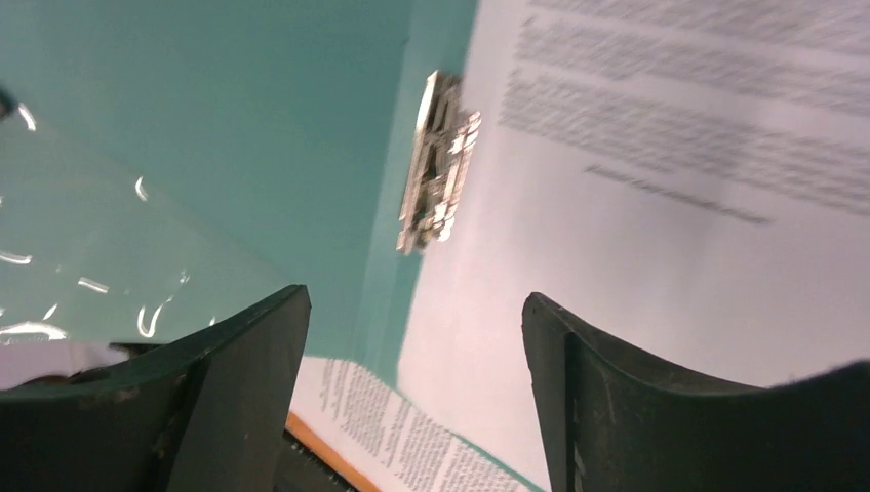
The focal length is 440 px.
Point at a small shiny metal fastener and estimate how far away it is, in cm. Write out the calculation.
Position in the image: (445, 132)
Opposite edges: (414, 250), (459, 78)
Apparent size = sqrt((459 - 414)^2 + (250 - 78)^2) = 178 px
Real size ≈ 9.7 cm
Distance from the camera = focal length * real size / apparent size = 440 * 9.7 / 178 = 24.0 cm
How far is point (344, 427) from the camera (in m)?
0.34
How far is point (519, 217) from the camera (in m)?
0.22
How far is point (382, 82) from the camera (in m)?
0.24
